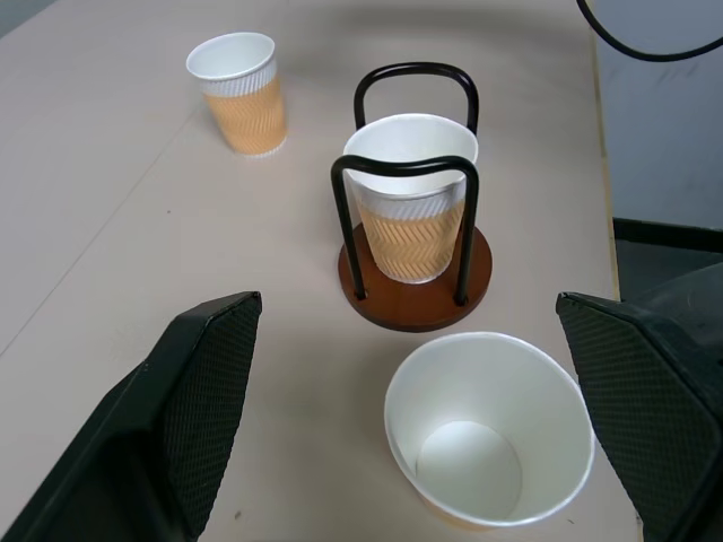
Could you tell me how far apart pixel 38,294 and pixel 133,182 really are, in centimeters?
12.6cm
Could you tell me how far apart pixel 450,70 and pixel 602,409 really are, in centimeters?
19.9cm
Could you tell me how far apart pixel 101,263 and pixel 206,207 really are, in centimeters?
9.2cm
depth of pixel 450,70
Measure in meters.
0.233m
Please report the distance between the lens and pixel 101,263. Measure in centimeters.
34.6cm
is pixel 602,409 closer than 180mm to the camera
Yes
